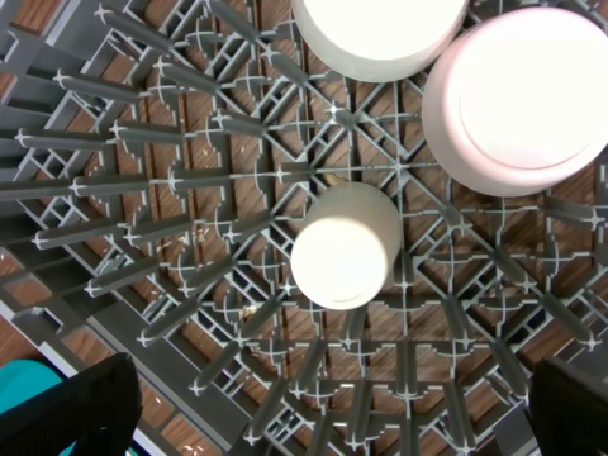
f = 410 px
**Question:** Left or right of the claw is the white cup at pixel column 527, row 86?
**Answer:** Right

**Question:** How far ahead of your fingertips is the white cup at pixel column 527, row 86, counting only the way the gripper faces, in m?
**Answer:** Around 0.165 meters

**Question:** by how far is the white cup at pixel column 527, row 86 above or below the gripper axis in the wrist cam image
Measure in m.
**Answer:** 0.048 meters up

